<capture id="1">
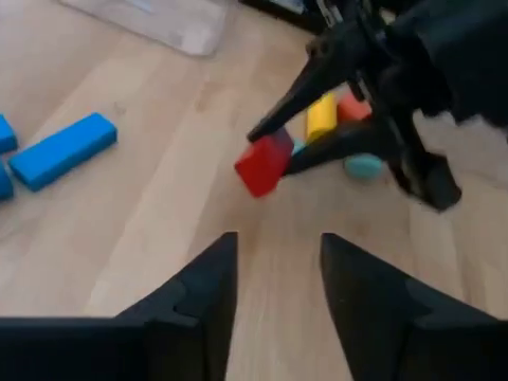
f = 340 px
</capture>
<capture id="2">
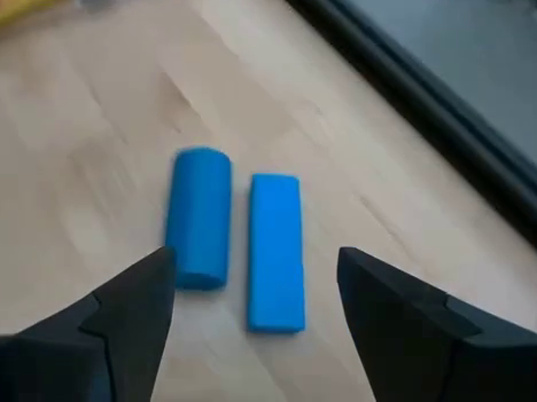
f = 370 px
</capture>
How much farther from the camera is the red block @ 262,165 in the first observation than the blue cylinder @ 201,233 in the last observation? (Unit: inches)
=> 1.8 inches
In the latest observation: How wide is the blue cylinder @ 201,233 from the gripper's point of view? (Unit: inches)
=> 1.1 inches
